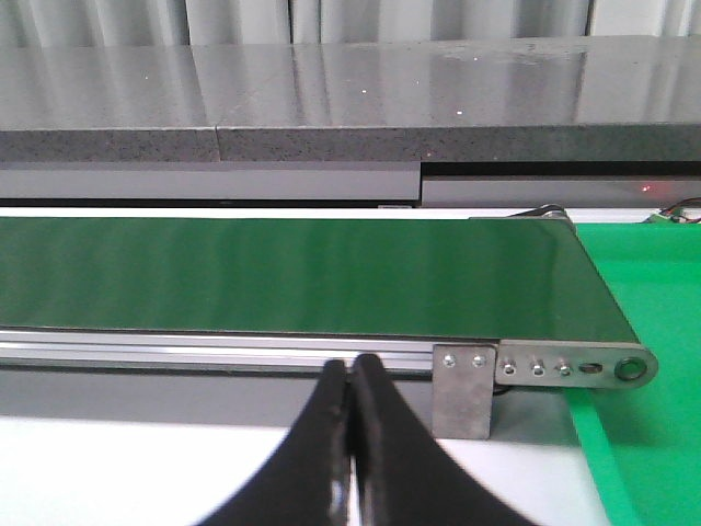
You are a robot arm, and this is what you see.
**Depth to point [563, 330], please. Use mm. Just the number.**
298

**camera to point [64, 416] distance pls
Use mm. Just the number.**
356

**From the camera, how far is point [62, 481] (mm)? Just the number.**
312

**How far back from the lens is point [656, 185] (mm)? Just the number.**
563

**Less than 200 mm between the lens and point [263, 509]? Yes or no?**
Yes.

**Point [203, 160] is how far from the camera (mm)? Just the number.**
595

